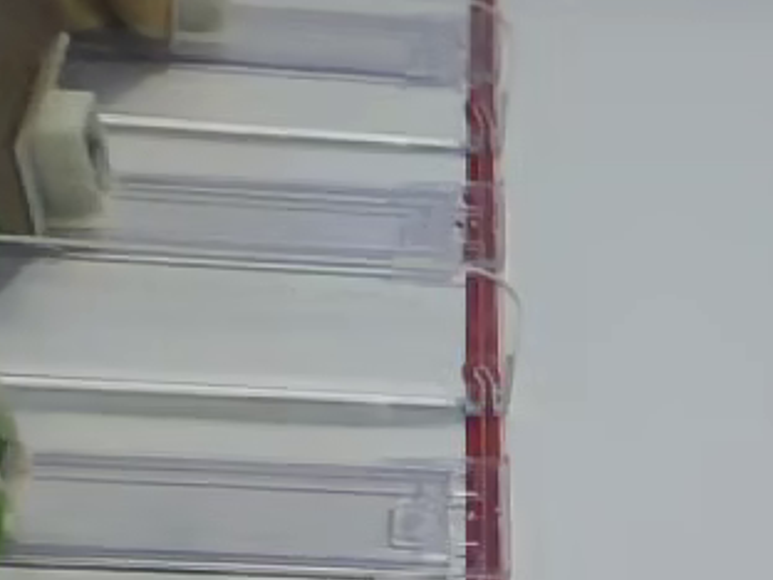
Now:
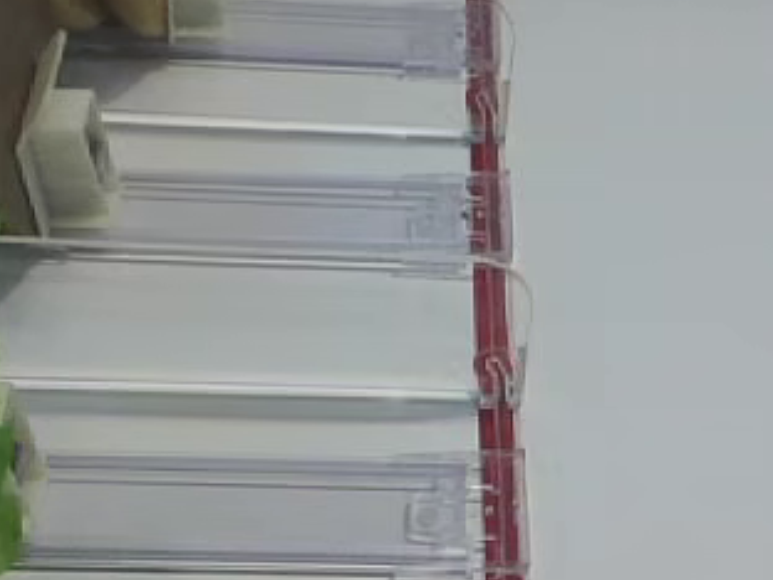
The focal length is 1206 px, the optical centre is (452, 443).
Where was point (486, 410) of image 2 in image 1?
[473, 417]
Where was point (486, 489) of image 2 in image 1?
[470, 495]
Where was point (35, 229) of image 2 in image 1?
[30, 228]
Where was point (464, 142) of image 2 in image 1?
[461, 152]
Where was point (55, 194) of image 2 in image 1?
[52, 194]
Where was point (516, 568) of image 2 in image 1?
[497, 575]
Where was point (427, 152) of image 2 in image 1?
[424, 161]
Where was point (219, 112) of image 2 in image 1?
[218, 117]
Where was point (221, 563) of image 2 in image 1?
[204, 565]
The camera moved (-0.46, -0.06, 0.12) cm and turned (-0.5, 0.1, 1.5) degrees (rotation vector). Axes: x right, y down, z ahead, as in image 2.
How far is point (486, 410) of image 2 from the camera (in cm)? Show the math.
Same point in image 1: (473, 417)
Lens distortion: small
Corrected for the turn = (473, 417) rotated by (0.5, -0.1, -1.5) degrees = (470, 406)
Shift in x = 470 − 486 = -16 px
Pixels from centre = 470 − 452 = 18 px
Depth = (focal length × move right − pixels from centre × move ahead) / shift = (1206 × (-0.46) − 18 × 0.12) / (-16) = (-554.76 − 2.16) / (-16) = -556.92 / (-16) = 34.8 cm
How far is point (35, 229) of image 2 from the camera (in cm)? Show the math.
Same point in image 1: (30, 228)
Lens distortion: small
Corrected for the turn = (30, 228) rotated by (0.5, -0.1, -1.5) degrees = (21, 228)
Shift in x = 21 − 35 = -14 px
Pixels from centre = 21 − 452 = -431 px
Depth = (focal length × move right − pixels from centre × move ahead) / shift = (1206 × (-0.46) − (-431) × 0.12) / (-14) = (-554.76 − (-51.72)) / (-14) = -503.04 / (-14) = 35.9 cm
